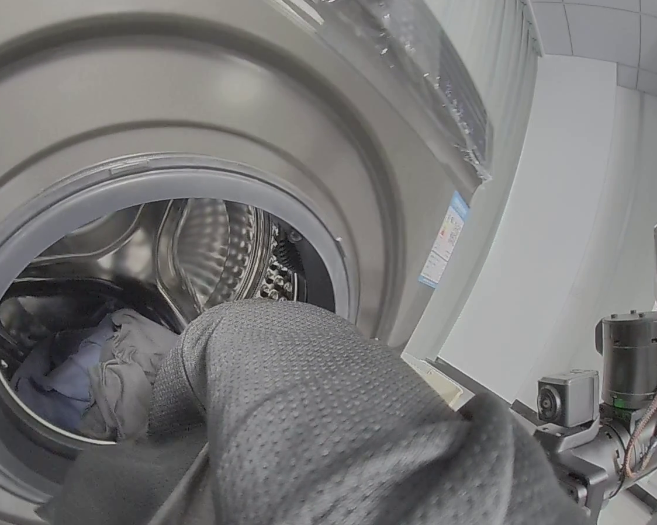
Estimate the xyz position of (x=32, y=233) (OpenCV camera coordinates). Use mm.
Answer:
(-131, -15, 94)

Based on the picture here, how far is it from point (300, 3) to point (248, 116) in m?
0.07

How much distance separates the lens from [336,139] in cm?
20.7

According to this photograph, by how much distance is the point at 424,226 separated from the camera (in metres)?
0.32

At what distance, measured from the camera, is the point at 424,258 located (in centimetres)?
34.5

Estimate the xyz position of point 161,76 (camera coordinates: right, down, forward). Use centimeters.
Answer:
(-7.5, -9.3, 11.8)

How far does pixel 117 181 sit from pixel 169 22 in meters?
0.08

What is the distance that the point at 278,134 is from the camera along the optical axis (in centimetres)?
17.7

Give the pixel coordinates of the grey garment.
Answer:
(343,484)

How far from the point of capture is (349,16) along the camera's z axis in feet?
0.55

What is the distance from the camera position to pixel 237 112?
0.15 meters

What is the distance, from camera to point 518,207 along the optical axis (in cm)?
231.5

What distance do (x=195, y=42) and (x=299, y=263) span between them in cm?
19.7

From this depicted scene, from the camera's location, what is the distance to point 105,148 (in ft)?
0.37

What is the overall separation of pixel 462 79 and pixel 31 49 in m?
0.35

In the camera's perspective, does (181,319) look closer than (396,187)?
No

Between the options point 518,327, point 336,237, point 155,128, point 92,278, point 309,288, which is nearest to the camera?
point 155,128

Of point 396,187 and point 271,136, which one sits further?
point 396,187
